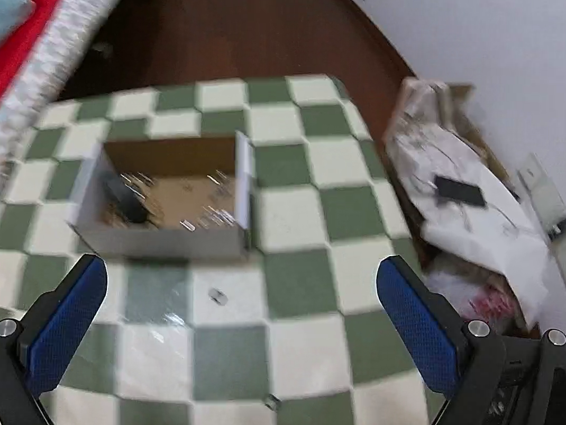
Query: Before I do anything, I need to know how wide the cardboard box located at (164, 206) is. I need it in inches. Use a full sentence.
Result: The width across the cardboard box located at (164, 206) works out to 5.3 inches.
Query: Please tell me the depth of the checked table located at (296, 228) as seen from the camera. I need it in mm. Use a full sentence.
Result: From the lens, the checked table located at (296, 228) is about 356 millimetres away.
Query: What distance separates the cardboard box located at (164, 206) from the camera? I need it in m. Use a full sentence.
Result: Relative to the camera, the cardboard box located at (164, 206) sits at a depth of 0.380 metres.
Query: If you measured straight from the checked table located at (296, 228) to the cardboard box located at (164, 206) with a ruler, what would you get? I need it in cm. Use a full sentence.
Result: The segment joining the checked table located at (296, 228) and the cardboard box located at (164, 206) has a length of 15.6 centimetres.
